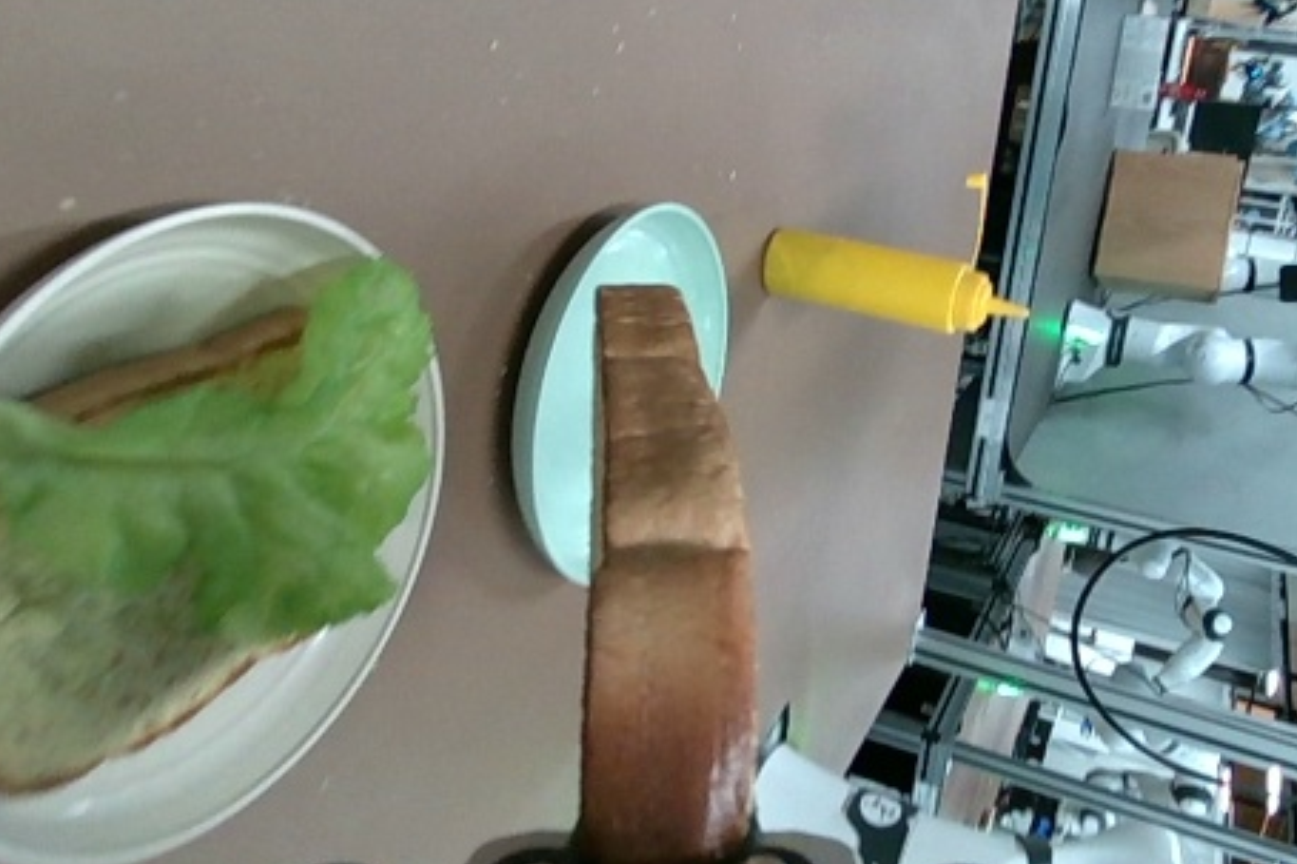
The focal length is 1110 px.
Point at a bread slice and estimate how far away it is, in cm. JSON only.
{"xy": [671, 634], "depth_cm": 11.6}
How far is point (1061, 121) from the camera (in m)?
2.005
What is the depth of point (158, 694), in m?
0.319
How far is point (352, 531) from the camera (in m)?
0.342
